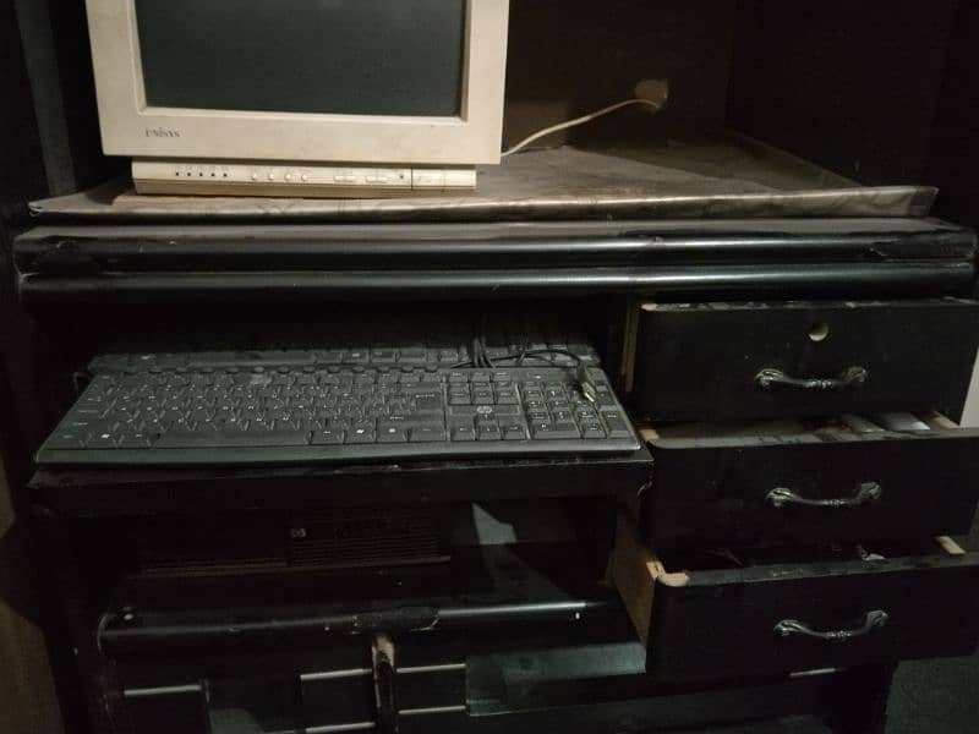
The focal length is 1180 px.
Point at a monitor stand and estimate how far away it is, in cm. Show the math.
Position in the image: (296, 180)
Edges: (132, 175), (475, 182)
Size in pixels = √((475 - 132)² + (182 - 175)²) = 343 px
Actual size ≈ 28.3 cm
Distance from the camera = focal length × actual size / size in pixels = 1180 × 28.3 / 343 = 97.4 cm
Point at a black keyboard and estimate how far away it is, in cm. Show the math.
Position in the image: (335, 414)
Edges: (56, 428), (624, 414)
Size in pixels = √((624 - 56)² + (428 - 414)²) = 568 px
Actual size ≈ 43.4 cm
Distance from the camera = focal length × actual size / size in pixels = 1180 × 43.4 / 568 = 90.2 cm
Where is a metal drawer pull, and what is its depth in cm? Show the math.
Position in the image: (833, 635)
Edges: (776, 633), (886, 623)
Size in pixels = √((886 - 776)² + (633 - 623)²) = 110 px
Actual size ≈ 9.0 cm
Distance from the camera = focal length × actual size / size in pixels = 1180 × 9.0 / 110 = 96.5 cm
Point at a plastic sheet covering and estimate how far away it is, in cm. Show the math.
Position in the image: (557, 189)
Edges: (31, 207), (930, 189)
Size in pixels = √((930 - 31)² + (207 - 189)²) = 899 px
Actual size ≈ 75.6 cm
Distance from the camera = focal length × actual size / size in pixels = 1180 × 75.6 / 899 = 99.2 cm
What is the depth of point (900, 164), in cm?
101.8
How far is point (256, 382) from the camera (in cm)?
94.6
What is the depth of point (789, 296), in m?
0.964
